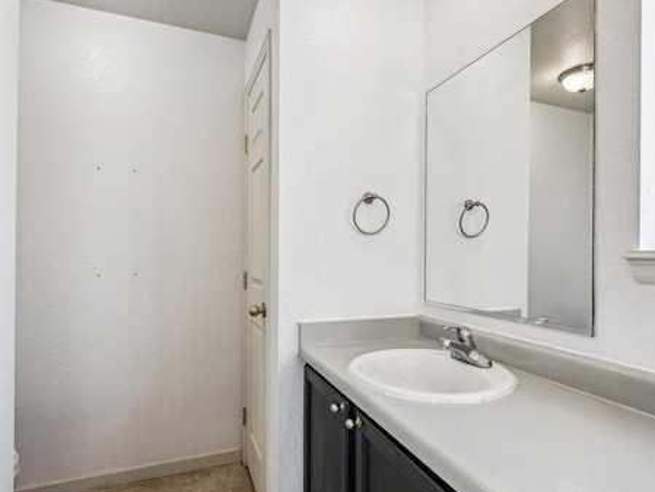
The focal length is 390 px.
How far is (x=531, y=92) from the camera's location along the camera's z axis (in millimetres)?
1223

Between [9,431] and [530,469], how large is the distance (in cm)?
132

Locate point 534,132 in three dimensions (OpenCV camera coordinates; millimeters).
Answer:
(637, -347, 1209)

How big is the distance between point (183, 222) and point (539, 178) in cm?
173

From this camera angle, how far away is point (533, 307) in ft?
3.82

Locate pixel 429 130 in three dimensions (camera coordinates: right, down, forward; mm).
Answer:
(425, -476, 1638)

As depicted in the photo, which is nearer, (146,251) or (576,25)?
(576,25)

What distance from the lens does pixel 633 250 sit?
887mm

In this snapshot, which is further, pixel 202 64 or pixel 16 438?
pixel 202 64

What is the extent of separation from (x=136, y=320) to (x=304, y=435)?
3.73ft

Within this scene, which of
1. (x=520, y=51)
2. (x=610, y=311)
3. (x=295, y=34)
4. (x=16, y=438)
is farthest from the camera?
(x=16, y=438)

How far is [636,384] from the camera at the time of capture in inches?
33.3

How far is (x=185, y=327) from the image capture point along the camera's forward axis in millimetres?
2124

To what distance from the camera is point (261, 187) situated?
1.78 metres

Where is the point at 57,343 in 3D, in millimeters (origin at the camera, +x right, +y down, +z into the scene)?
(-1338, 488, 1894)

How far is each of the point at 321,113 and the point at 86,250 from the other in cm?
139

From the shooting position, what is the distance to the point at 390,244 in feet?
5.30

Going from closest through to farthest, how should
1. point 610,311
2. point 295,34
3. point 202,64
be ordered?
point 610,311
point 295,34
point 202,64

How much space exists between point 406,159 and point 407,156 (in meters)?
0.01

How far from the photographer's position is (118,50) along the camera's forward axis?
81.2 inches

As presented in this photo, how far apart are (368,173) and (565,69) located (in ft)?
2.37

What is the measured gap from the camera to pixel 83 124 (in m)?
1.97

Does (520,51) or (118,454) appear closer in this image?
(520,51)
